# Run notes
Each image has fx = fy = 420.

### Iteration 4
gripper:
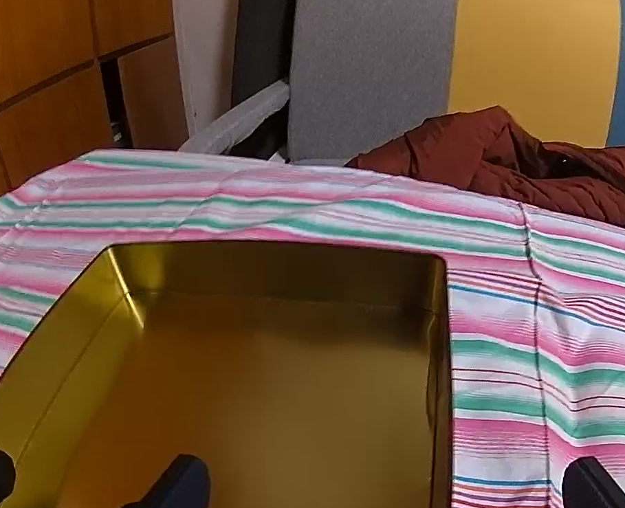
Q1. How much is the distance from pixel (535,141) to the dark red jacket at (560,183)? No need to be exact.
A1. approx. 8 centimetres

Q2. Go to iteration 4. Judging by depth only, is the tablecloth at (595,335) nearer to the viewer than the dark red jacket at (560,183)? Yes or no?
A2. yes

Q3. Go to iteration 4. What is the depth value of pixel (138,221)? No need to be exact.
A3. approx. 47 centimetres


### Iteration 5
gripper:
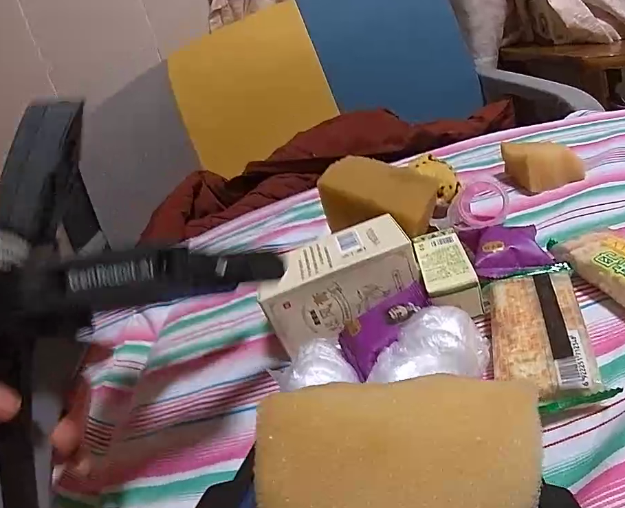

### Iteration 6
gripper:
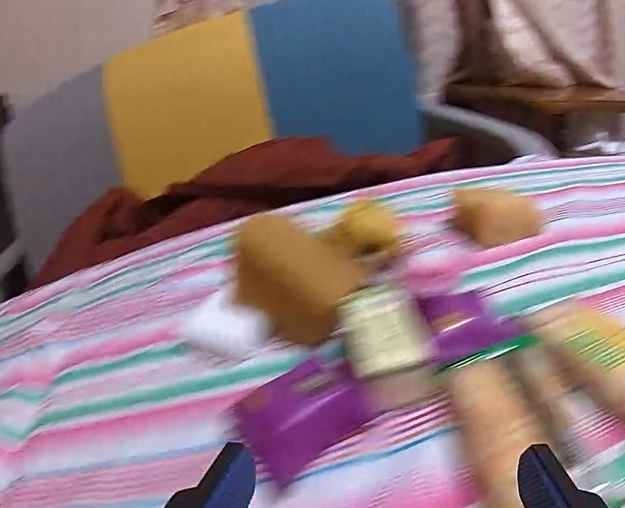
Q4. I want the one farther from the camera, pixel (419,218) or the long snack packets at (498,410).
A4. pixel (419,218)


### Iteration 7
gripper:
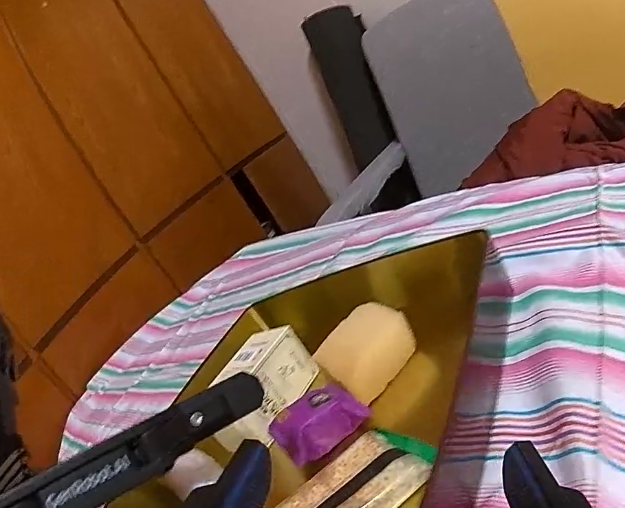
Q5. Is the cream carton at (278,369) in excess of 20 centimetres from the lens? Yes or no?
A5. yes


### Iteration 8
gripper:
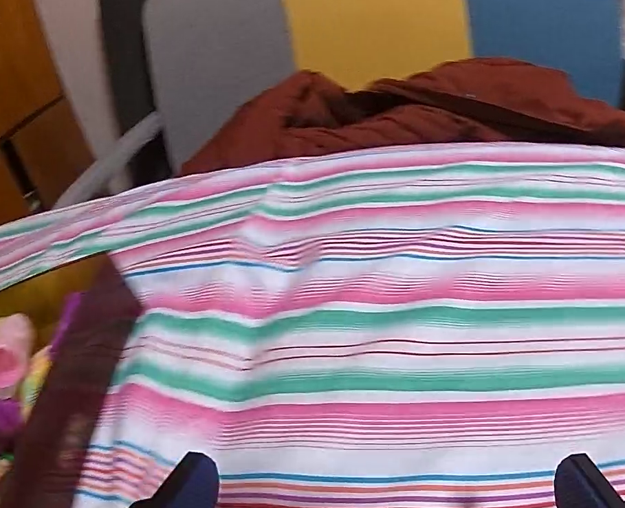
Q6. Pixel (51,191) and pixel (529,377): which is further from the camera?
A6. pixel (51,191)

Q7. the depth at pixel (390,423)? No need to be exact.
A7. approx. 18 centimetres

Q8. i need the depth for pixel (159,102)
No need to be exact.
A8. approx. 101 centimetres

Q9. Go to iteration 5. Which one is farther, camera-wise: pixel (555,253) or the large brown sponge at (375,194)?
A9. the large brown sponge at (375,194)


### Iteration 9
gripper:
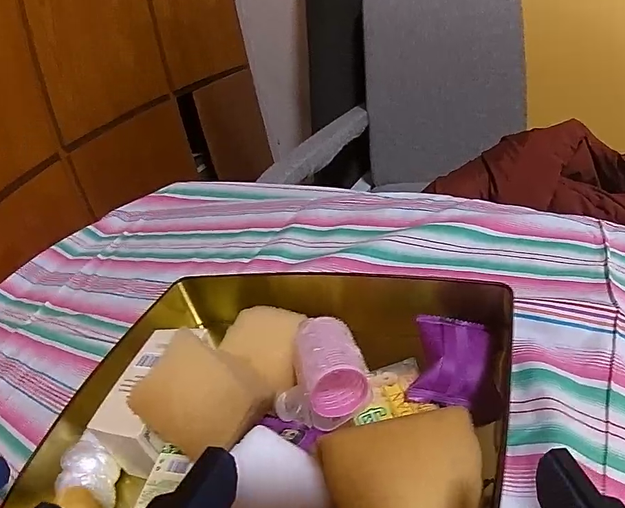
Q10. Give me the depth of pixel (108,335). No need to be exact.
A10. approx. 42 centimetres

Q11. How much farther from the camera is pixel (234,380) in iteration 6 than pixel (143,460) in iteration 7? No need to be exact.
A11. 13 centimetres

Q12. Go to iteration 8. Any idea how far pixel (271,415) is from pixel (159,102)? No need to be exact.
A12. approx. 102 centimetres

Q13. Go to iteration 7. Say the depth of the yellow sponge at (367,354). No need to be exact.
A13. approx. 28 centimetres

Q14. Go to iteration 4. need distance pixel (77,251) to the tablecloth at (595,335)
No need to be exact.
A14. approx. 52 centimetres

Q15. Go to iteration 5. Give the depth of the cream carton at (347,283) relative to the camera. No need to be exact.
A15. approx. 24 centimetres

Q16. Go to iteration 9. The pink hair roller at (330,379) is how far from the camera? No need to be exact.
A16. approx. 21 centimetres

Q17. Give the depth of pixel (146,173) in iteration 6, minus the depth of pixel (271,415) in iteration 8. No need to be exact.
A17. 79 centimetres

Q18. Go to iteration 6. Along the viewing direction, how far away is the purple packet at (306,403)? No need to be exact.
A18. approx. 18 centimetres

